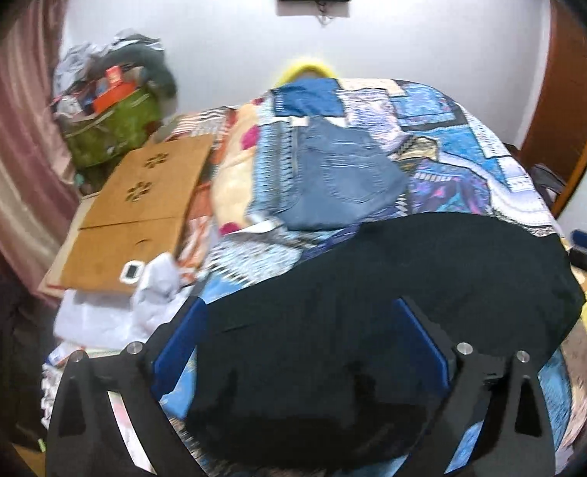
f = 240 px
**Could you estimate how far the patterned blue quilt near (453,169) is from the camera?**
341 mm

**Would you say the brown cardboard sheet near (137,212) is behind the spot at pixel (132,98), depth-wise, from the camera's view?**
no

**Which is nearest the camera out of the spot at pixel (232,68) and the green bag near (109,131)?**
the green bag near (109,131)

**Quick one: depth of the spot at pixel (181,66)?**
1078 mm

